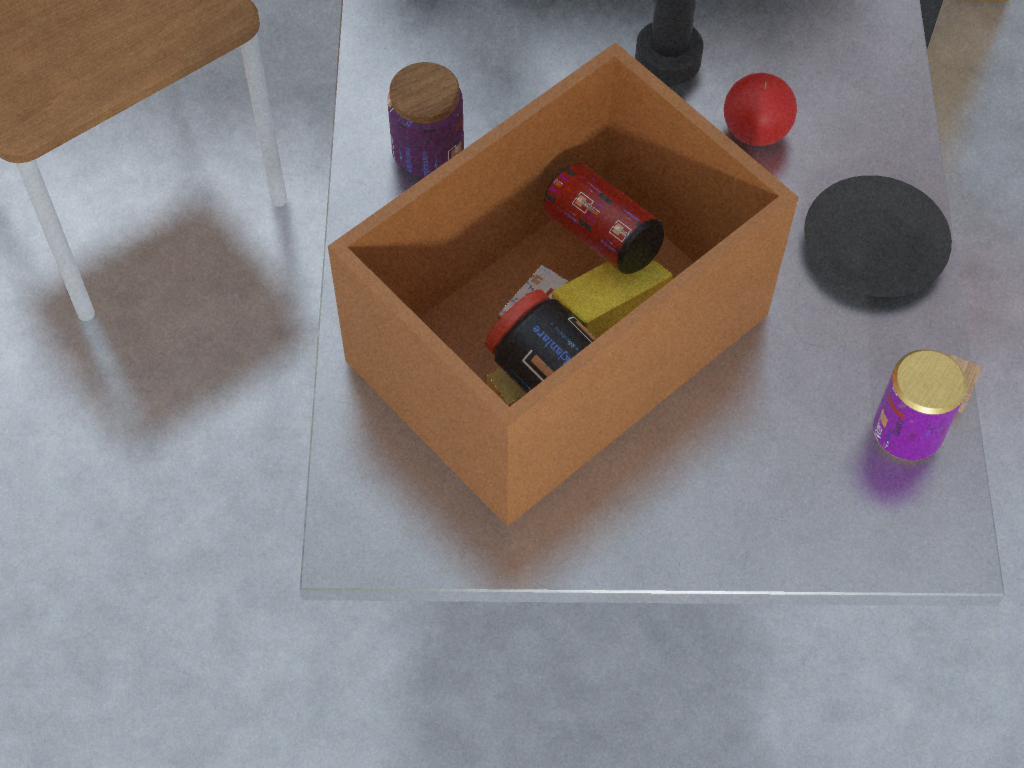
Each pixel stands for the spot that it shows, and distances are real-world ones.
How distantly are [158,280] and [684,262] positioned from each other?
4.080 ft

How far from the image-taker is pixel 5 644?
2.557 m

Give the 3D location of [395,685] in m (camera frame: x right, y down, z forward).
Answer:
(-0.171, 0.443, 2.530)

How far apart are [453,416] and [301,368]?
1.161 meters

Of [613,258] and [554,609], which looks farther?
[554,609]

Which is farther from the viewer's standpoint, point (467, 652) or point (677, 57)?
point (467, 652)

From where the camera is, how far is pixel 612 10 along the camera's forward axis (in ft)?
6.836

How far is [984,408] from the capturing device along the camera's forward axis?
2.763 metres

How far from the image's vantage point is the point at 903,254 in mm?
1909

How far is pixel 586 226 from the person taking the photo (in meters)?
1.777

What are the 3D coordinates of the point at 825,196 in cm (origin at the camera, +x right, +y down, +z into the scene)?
(35.1, -21.0, 193.1)

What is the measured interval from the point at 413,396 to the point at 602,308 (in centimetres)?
21.4

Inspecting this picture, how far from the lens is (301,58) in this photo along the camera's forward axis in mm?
3104

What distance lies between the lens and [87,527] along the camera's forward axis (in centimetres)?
265.0

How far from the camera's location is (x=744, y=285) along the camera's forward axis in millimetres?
1751

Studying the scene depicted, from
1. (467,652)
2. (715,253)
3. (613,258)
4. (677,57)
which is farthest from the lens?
(467,652)

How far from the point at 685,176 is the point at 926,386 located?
1.088 feet
